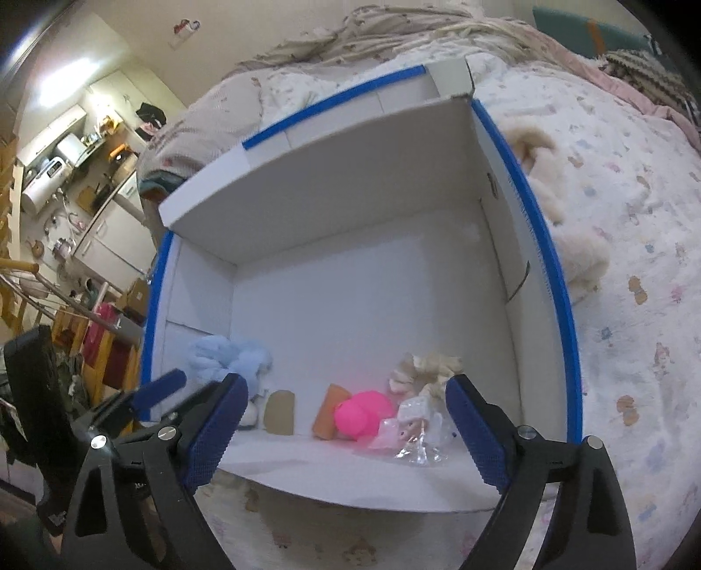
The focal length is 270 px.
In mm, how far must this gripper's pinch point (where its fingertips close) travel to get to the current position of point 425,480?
70

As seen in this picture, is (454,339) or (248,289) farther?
(248,289)

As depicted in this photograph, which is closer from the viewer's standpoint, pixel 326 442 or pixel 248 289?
pixel 326 442

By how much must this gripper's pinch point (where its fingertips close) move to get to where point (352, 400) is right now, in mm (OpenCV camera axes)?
(2, 39, 72)

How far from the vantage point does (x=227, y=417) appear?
88 mm

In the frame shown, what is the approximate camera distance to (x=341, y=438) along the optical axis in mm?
222

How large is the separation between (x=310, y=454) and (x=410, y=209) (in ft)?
0.78

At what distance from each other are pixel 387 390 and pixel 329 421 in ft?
0.20

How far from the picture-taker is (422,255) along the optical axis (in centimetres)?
24.5

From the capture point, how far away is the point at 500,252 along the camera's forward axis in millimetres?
200

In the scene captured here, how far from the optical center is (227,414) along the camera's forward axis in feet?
0.29

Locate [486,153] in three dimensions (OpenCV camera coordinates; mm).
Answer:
(90, -99, 140)

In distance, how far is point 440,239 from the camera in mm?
241

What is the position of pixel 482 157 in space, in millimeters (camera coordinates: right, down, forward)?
(99, -109, 161)

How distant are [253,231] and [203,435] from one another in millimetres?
257

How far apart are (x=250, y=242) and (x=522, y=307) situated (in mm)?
292

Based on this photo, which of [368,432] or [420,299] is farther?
[420,299]

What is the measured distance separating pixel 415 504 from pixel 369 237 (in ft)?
0.80

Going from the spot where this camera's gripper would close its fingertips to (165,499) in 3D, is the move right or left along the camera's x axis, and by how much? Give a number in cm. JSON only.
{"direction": "left", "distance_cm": 4.5}

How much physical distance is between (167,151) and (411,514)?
749 mm

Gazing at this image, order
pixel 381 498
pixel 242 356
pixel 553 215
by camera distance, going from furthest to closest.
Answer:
1. pixel 242 356
2. pixel 553 215
3. pixel 381 498

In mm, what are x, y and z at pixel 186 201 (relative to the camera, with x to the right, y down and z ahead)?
(-214, -137, 292)

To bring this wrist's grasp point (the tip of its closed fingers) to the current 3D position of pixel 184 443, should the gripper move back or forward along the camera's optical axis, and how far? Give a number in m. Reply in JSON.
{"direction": "back", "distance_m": 0.066}

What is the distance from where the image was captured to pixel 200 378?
0.24m

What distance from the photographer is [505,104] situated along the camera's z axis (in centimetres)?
37.2

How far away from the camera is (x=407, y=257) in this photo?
0.25 meters

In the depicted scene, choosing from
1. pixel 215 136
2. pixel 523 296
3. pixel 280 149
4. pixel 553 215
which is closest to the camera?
pixel 523 296
